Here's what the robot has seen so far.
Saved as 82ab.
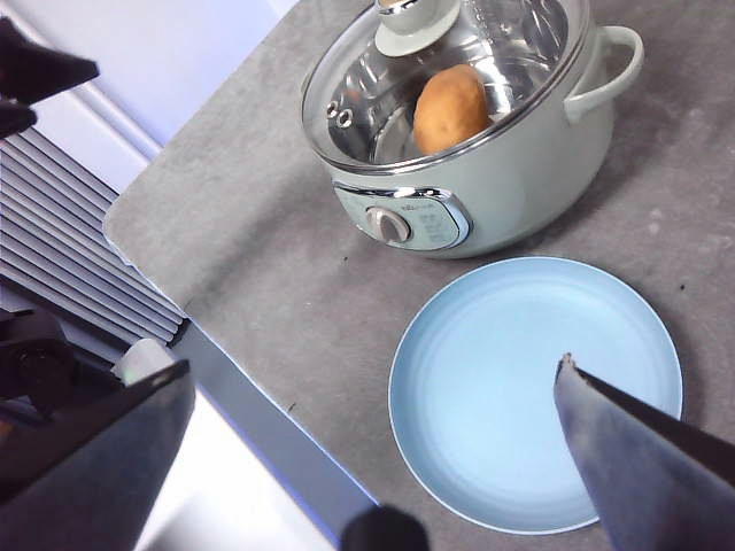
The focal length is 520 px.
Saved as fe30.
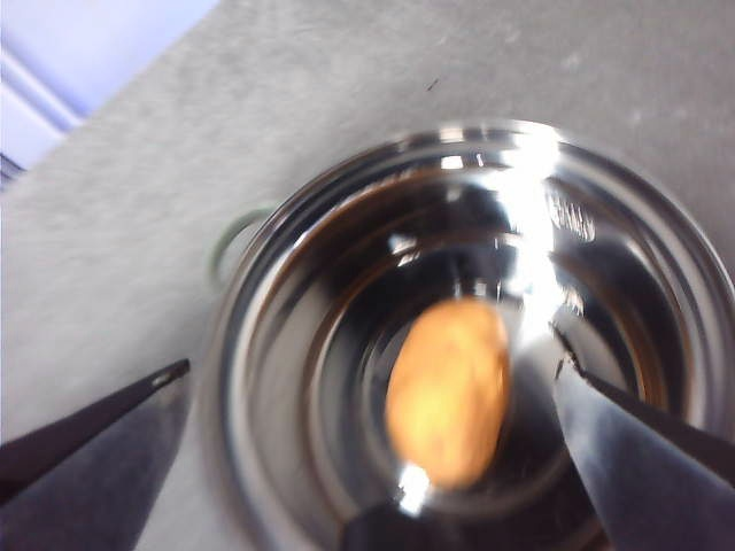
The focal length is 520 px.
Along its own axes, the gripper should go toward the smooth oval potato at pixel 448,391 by 3 cm to the right and 7 cm down.
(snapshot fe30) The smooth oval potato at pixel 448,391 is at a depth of 25 cm.
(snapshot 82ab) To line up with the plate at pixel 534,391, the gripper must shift right.
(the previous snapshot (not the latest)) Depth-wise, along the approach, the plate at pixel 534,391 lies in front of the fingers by 20 cm.
